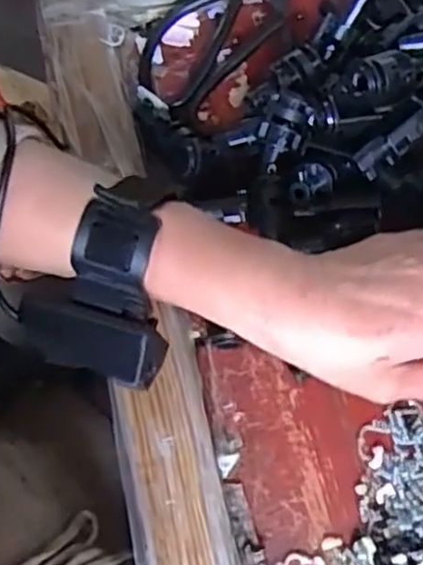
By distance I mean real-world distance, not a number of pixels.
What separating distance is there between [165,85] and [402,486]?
0.28 metres

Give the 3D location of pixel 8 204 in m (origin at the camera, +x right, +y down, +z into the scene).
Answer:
(-0.091, -0.036, 0.316)

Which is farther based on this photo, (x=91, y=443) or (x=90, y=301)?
(x=91, y=443)

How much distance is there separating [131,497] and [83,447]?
11.0 centimetres

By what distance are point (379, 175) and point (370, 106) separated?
4.4 centimetres

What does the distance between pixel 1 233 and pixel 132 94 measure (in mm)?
169

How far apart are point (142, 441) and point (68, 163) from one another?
14.9 cm

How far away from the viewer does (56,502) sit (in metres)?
0.39

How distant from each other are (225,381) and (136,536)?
9.2 cm

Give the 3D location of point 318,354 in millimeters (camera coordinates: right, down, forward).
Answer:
(47, 31, 300)

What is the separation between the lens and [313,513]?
1.206ft

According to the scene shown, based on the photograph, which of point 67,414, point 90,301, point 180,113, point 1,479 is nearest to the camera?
point 90,301

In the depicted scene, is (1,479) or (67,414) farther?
(67,414)

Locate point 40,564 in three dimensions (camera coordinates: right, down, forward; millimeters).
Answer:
(-80, 133, 343)

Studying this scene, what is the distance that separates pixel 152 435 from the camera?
14.52 inches

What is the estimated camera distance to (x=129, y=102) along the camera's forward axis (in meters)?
0.43

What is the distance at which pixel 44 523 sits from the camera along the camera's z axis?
1.196 ft

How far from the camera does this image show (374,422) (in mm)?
377

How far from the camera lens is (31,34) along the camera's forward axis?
1394 mm

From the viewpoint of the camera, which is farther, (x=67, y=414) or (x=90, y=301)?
(x=67, y=414)

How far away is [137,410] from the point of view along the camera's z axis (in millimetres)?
371

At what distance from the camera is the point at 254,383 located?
15.41 inches

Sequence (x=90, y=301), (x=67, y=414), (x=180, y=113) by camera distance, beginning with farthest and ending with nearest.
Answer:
(x=67, y=414) > (x=180, y=113) > (x=90, y=301)
